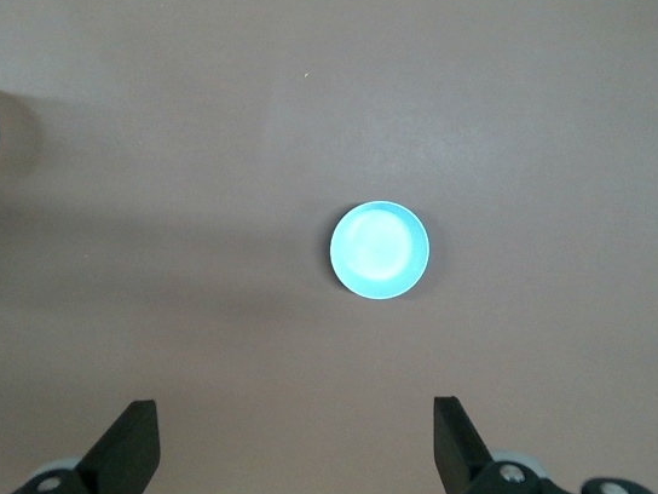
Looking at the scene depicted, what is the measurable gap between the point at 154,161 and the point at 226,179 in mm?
97

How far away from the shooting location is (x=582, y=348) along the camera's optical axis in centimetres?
63.5

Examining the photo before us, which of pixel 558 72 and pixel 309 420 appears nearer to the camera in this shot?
pixel 558 72

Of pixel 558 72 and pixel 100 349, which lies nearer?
pixel 558 72

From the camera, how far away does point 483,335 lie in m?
0.633

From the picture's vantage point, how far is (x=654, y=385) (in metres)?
0.642

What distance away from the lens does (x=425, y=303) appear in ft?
2.057

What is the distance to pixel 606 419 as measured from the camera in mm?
650

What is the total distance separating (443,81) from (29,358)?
0.666 meters

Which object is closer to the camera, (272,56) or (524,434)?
(272,56)

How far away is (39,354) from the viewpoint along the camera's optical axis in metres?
0.640

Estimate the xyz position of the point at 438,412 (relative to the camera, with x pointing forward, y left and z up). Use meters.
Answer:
(0.144, -0.033, -0.051)

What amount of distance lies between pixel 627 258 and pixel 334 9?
1.635ft

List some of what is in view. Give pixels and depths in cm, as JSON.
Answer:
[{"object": "blue bowl", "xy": [381, 250], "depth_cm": 60.7}]

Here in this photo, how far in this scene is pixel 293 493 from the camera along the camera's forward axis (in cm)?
67.0

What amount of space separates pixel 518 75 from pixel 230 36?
0.365 metres

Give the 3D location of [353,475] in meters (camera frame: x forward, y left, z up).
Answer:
(0.664, -0.035, -0.321)

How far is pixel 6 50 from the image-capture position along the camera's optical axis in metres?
0.580
